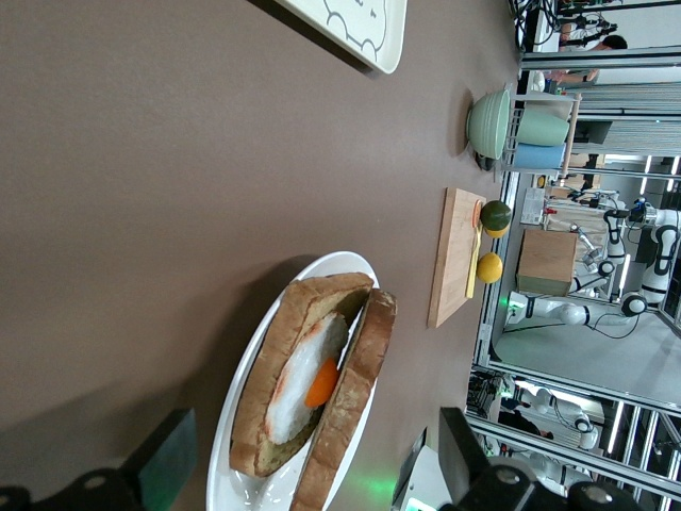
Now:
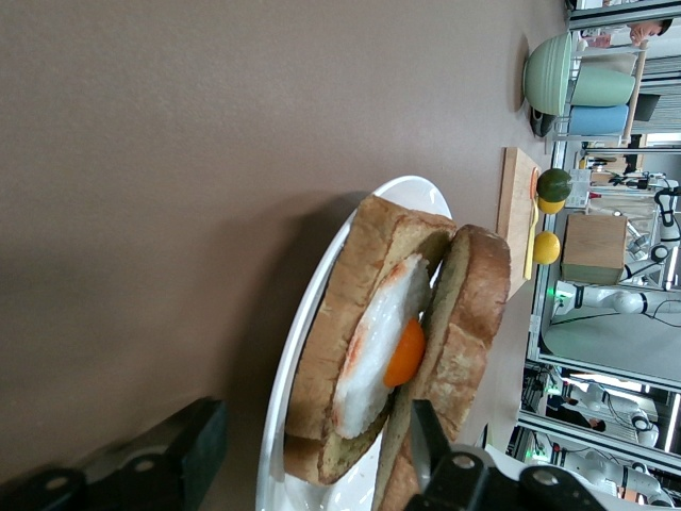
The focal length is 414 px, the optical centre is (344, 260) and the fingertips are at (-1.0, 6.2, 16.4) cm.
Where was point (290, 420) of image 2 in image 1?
[235, 431]
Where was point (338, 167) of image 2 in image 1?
[282, 242]
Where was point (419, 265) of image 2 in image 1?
[335, 320]
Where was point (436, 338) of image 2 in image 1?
[341, 375]
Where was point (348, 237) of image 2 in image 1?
[278, 309]
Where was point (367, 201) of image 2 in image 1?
[292, 286]
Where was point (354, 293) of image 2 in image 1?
[282, 346]
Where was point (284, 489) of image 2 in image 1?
[229, 480]
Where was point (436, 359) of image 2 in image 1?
[337, 392]
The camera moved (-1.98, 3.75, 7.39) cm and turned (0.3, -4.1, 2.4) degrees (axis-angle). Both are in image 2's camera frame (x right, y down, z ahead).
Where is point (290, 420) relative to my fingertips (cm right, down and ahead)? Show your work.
In image 1: (235, 431)
Lens distortion: small
Without the rotation = (235, 431) rotated by (-0.3, 4.1, -2.4) degrees = (273, 435)
Disparity in x = 273 - 290 = -17 px
Pixels from centre = 273 - 344 = -71 px
Depth = (focal length * move right - pixels from centre * move ahead) / disparity = (414 * (-1.98) - (-71) * 7.39) / (-17) = (-819.72 - (-524.69)) / (-17) = -295.03 / (-17) = 17.4 cm
Right of the camera = (x - centre x) * depth / focal length = (290 - 344) * 17.4 / 414 = -2.3 cm
Down from the camera = (y - centre y) * depth / focal length = (420 - 260) * 17.4 / 414 = 6.7 cm
Offset = (right, down, depth) - fingertips = (-2.3, 6.7, 17.4) - (-1.0, 6.2, 16.4) = (-1.3, 0.5, 1.0) cm
Would closing now pinch that exact spot? maybe
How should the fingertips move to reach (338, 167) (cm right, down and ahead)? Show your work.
In image 1: (282, 242)
Lens distortion: small
Without the rotation = (282, 242) rotated by (-0.3, 4.1, -2.4) degrees = (311, 246)
Disparity in y = 246 - 167 = 79 px
Pixels from centre = 246 - 260 = -14 px
Depth = (focal length * move down - pixels from centre * move ahead) / disparity = (414 * 3.75 - (-14) * 7.39) / 79 = (1552.5 - (-103.46)) / 79 = 1655.96 / 79 = 21.0 cm
Right of the camera = (x - centre x) * depth / focal length = (338 - 344) * 21.0 / 414 = -0.3 cm
Down from the camera = (y - centre y) * depth / focal length = (167 - 260) * 21.0 / 414 = -4.7 cm
Offset = (right, down, depth) - fingertips = (-0.3, -4.7, 21.0) - (-1.0, 6.2, 16.4) = (0.7, -10.9, 4.6) cm
Would closing now pinch that exact spot? no
